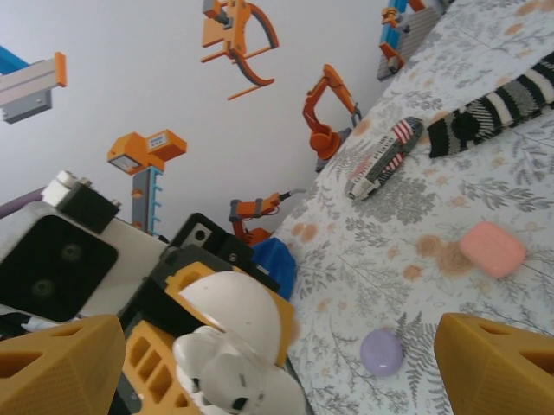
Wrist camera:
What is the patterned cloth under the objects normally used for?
Covering and protecting a table.

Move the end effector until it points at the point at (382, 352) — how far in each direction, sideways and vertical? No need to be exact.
114mm to the right; 237mm down.

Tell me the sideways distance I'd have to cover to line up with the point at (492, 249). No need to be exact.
214mm to the right.

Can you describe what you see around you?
I'm looking at a table covered with a floral cloth, with a few small items spread over it and some bulkier things at one side. Orange robotic equipment stands in the background against a pale wall. Parts of my own yellow gripper show at the lower edges of the view.

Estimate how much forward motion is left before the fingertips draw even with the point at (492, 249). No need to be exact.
217mm.

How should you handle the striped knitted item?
Pinch a fold of the fabric gently and lift it slowly so the knit doesn't snag.

